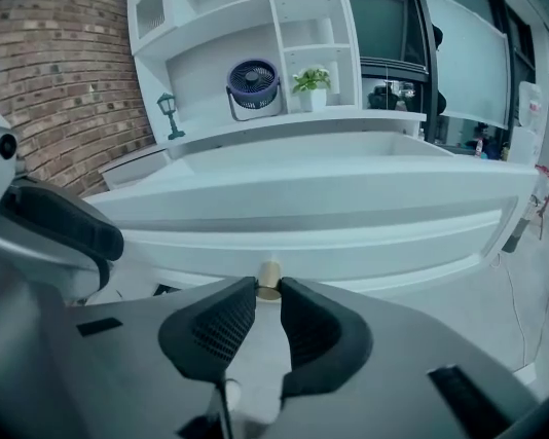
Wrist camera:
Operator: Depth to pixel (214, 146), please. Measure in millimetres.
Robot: ~340 millimetres
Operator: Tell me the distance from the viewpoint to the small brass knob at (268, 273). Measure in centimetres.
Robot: ~11.9 centimetres
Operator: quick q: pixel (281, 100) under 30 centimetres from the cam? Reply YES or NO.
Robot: NO
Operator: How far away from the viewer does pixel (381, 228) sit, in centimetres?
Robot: ~11.2 centimetres
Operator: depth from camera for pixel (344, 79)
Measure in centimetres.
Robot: ~49.3 centimetres
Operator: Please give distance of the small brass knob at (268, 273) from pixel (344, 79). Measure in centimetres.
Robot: ~81.0 centimetres
